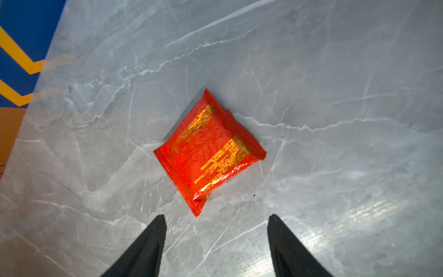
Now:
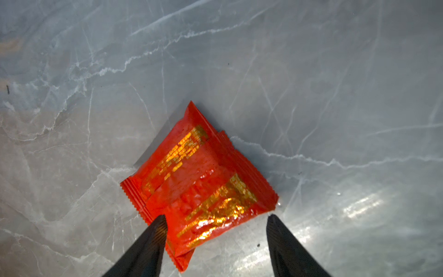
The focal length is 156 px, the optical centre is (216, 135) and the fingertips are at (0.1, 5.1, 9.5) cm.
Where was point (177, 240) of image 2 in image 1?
[194, 186]
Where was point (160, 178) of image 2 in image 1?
[184, 141]
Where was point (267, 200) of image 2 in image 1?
[258, 154]
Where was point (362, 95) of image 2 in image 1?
[320, 79]
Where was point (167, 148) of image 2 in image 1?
[189, 120]
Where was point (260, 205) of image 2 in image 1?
[254, 156]
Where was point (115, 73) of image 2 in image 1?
[152, 73]
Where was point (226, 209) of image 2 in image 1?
[230, 159]
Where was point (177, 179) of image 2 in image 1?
[196, 141]
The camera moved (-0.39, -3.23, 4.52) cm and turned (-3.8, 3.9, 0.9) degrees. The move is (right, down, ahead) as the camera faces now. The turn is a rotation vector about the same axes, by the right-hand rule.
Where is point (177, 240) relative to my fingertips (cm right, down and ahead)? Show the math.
Match in image 1: (194, 186)
Lens distortion: small
Without the rotation = (194, 186) rotated by (3.8, -3.9, -0.9) degrees = (184, 176)
Parallax in y = 176 − 240 = -64 px
Pixels from centre = 176 − 135 = 41 px
Depth = (focal length × move down − pixels from centre × move ahead) ÷ parallax = (156 × (-3.23) − 41 × 4.52) ÷ (-64) = (-503.88 − 185.32) ÷ (-64) = -689.2 ÷ (-64) = 10.8 cm
Right of the camera ≈ -2.7 cm
Down from the camera ≈ 6.8 cm
Offset = (right, down, depth) − fingertips = (-2.7, 6.8, 10.8) − (0.1, 5.1, 9.5) = (-2.8, 1.7, 1.3) cm
If I closed now, would that point be between the fingertips? no
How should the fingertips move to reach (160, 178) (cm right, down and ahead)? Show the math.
Match in image 1: (184, 141)
Lens distortion: small
Without the rotation = (184, 141) rotated by (3.8, -3.9, -0.9) degrees = (173, 131)
Parallax in y = 131 − 178 = -47 px
Pixels from centre = 131 − 135 = -4 px
Depth = (focal length × move down − pixels from centre × move ahead) ÷ parallax = (156 × (-3.23) − (-4) × 4.52) ÷ (-47) = (-503.88 − (-18.08)) ÷ (-47) = -485.8 ÷ (-47) = 10.3 cm
Right of the camera = (x − centre x) × depth ÷ focal length = (160 − 216) × 10.3 ÷ 156 = -3.7 cm
Down from the camera = (y − centre y) × depth ÷ focal length = (178 − 135) × 10.3 ÷ 156 = 2.8 cm
Offset = (right, down, depth) − fingertips = (-3.7, 2.8, 10.3) − (0.1, 5.1, 9.5) = (-3.8, -2.3, 0.8) cm
If I closed now, would that point be between the fingertips? no
